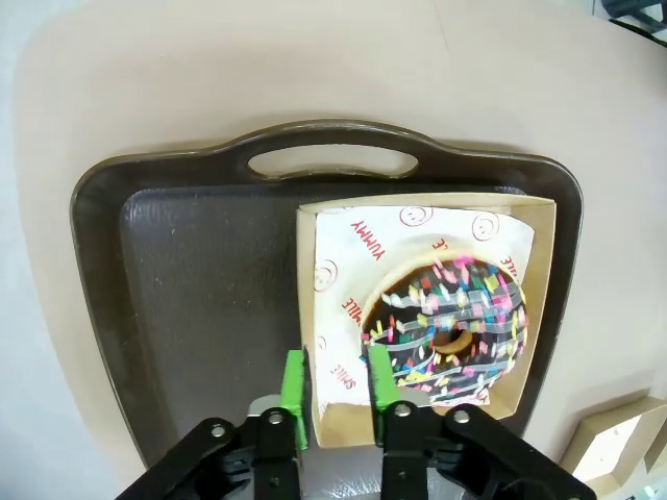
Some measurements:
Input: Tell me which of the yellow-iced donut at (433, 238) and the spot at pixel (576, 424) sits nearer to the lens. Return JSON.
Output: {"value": null}
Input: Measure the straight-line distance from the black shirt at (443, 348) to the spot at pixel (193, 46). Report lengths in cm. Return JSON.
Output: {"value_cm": null}
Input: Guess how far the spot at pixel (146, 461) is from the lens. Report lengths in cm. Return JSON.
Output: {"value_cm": 23.0}
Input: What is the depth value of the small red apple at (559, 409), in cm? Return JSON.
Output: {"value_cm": null}
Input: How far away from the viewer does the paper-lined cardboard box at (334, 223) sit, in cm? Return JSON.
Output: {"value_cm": 19.4}
